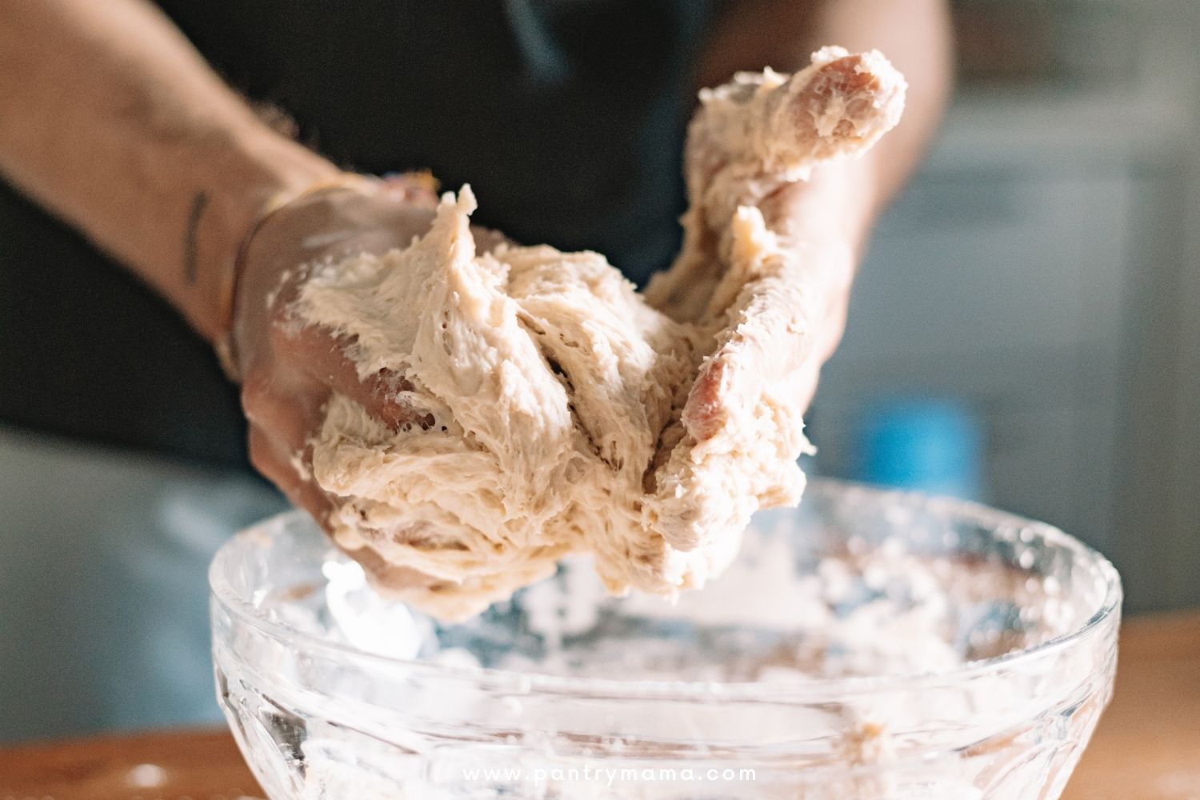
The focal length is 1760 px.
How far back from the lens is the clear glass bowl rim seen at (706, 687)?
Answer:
467 mm.
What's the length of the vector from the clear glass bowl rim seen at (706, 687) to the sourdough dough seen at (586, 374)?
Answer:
107 mm.
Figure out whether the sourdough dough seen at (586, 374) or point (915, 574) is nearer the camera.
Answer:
The sourdough dough seen at (586, 374).
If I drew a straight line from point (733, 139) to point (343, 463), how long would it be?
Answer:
173 mm.
